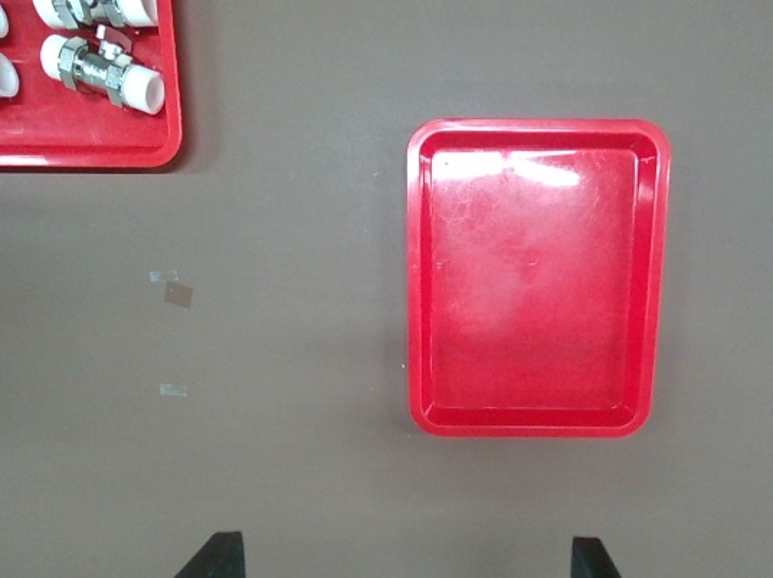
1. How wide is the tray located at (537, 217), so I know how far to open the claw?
Just about 10.4 in.
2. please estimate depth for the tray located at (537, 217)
Approximately 23.3 in.
